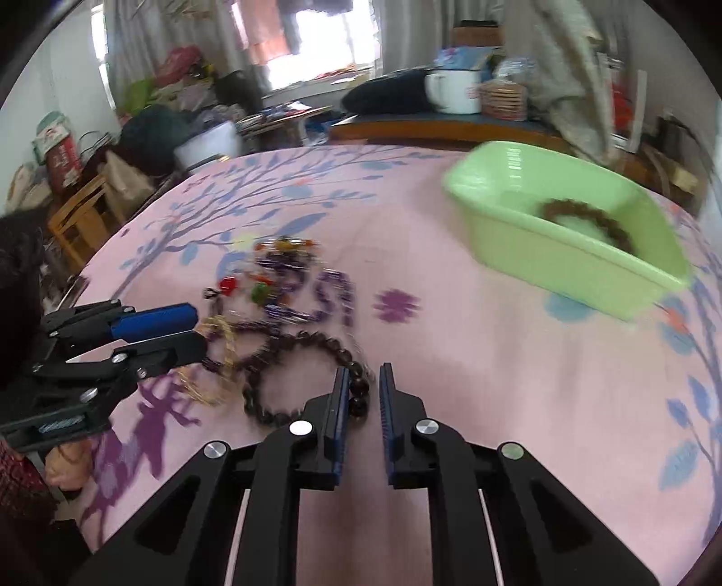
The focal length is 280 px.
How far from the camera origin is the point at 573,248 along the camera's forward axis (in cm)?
10.7

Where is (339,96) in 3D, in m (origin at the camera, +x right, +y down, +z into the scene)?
(-0.169, -1.485, 1.541)

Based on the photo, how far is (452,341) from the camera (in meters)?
0.137

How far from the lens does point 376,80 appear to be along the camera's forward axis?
0.399 meters

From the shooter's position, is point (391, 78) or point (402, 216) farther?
point (391, 78)

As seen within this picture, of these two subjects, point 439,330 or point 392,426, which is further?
point 439,330

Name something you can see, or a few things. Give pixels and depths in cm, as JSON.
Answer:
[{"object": "pink blanket", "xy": [474, 360], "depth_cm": 12.7}]

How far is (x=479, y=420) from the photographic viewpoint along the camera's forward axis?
4.21 inches

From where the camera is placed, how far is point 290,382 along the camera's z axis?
13.8 cm

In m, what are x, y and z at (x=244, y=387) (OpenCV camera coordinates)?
(-0.066, 0.045, 0.140)

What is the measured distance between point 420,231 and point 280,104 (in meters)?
1.911

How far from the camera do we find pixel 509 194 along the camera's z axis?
0.220 meters

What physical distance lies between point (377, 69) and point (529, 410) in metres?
1.747

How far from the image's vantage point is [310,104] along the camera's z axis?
159.7 cm

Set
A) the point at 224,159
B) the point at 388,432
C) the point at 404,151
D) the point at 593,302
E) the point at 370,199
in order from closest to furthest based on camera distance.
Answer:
the point at 388,432, the point at 593,302, the point at 370,199, the point at 404,151, the point at 224,159

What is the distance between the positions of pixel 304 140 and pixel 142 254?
1507mm

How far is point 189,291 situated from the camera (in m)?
0.213

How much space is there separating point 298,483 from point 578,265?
0.157 meters
